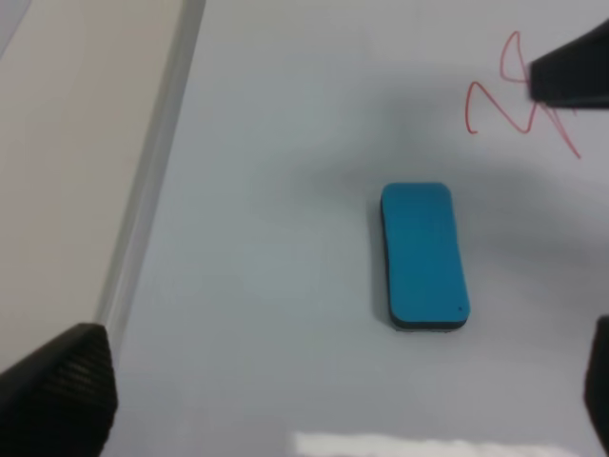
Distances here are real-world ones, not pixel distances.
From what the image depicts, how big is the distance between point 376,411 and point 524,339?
0.357ft

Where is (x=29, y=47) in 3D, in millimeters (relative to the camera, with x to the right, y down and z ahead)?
(-254, -166, 543)

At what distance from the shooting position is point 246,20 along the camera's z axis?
21.85 inches

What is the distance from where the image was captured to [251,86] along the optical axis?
505 millimetres

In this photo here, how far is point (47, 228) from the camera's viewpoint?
17.06 inches

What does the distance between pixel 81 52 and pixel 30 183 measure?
151 millimetres

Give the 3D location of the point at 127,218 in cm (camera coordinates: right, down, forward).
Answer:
(-13.3, -0.5, 43.7)

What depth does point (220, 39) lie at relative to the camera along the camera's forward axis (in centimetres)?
54.1

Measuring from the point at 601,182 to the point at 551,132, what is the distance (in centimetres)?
5.7

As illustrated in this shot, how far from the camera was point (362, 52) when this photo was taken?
20.65 inches

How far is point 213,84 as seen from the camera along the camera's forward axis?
0.509 meters

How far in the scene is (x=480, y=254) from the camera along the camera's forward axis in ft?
1.342

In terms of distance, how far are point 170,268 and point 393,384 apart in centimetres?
17.2

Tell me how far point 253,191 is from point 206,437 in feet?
0.608

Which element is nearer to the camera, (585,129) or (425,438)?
(425,438)

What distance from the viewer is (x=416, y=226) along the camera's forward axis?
40.5 centimetres

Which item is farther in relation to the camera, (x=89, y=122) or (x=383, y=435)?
(x=89, y=122)

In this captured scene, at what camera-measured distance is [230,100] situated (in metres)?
0.498

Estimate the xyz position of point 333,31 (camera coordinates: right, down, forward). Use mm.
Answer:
(28, -180, 542)
